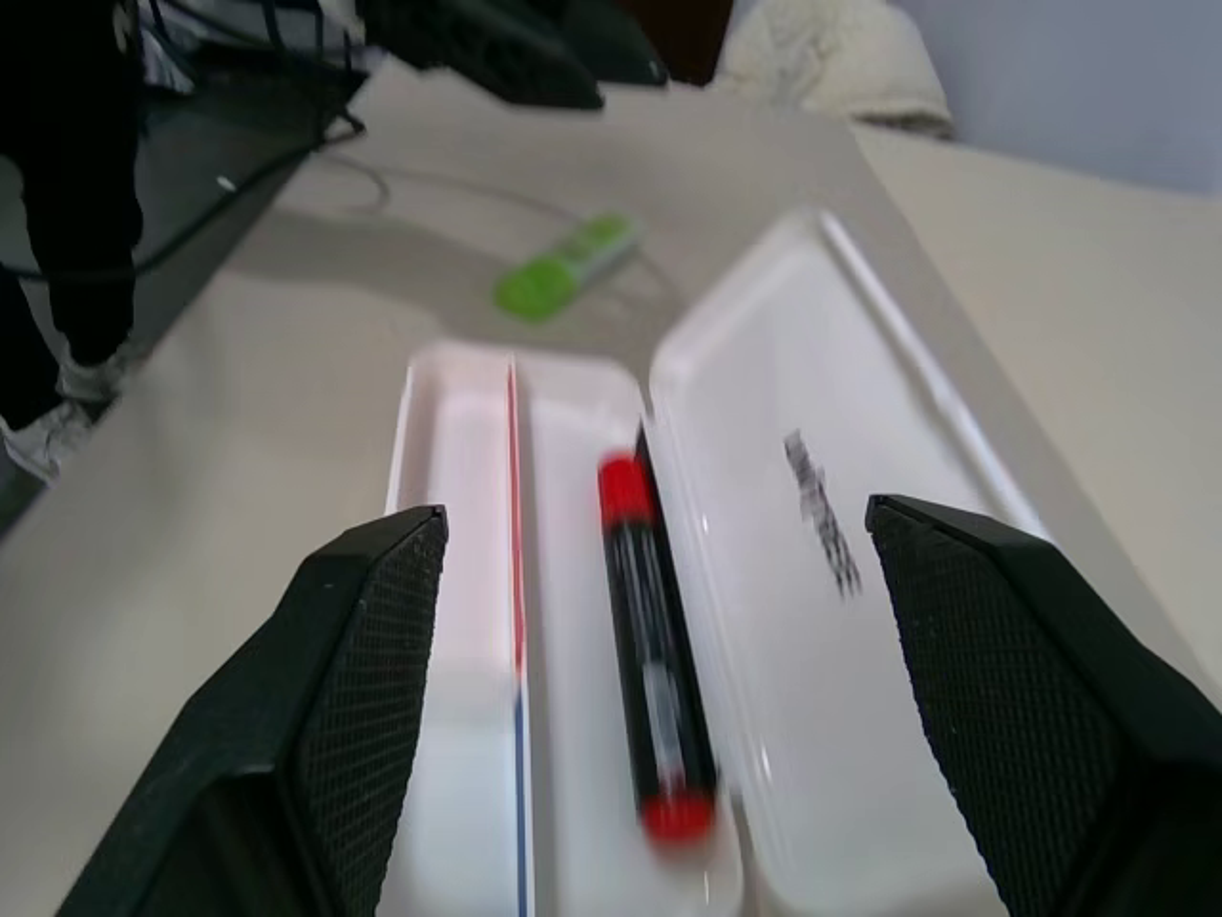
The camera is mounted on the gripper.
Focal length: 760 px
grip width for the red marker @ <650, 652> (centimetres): 1.9
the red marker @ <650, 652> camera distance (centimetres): 20.0
